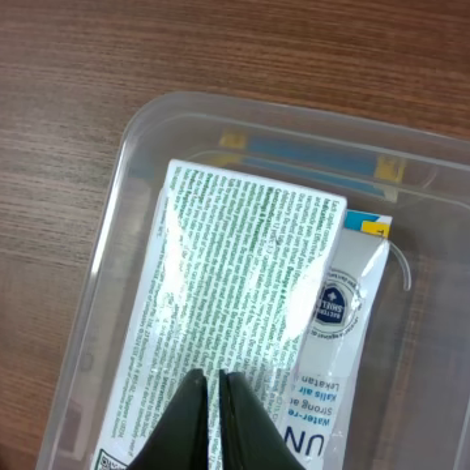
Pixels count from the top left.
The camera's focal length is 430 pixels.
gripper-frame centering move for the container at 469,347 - 11.7 centimeters right, 6.2 centimeters down
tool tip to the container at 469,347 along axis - 8.9 centimeters
